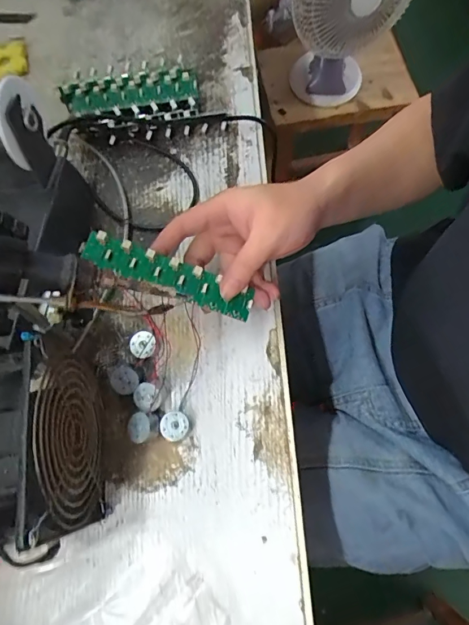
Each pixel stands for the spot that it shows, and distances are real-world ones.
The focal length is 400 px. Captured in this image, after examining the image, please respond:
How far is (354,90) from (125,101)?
0.577 m

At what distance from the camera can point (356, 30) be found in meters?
0.680

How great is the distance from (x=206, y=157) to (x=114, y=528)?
353mm

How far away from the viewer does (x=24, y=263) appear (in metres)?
0.234

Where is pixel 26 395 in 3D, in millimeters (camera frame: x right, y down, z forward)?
(-118, 47, 227)

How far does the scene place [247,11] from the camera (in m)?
0.492

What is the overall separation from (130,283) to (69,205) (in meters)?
0.186

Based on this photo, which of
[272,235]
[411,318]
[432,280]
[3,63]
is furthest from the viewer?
[3,63]

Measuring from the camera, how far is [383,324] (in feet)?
1.472

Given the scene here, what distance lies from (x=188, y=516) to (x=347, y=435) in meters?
0.186

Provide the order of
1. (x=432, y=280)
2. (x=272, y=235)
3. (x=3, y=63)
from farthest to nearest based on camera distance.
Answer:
(x=3, y=63) > (x=432, y=280) > (x=272, y=235)

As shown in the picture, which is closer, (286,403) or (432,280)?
(286,403)

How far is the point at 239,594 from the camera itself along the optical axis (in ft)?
0.947

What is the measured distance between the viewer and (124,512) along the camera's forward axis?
0.312m

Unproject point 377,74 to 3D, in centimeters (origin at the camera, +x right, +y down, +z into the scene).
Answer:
(30.0, -49.8, 83.7)

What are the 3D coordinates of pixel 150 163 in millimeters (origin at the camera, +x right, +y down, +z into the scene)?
(-90, -158, 425)

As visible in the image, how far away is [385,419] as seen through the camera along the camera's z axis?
39.7 cm

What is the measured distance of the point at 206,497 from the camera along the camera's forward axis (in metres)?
0.313

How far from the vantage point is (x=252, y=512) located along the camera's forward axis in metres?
0.306

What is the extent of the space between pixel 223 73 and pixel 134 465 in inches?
16.53

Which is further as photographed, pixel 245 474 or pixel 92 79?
pixel 92 79

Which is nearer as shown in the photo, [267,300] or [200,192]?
[267,300]

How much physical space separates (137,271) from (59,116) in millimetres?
270
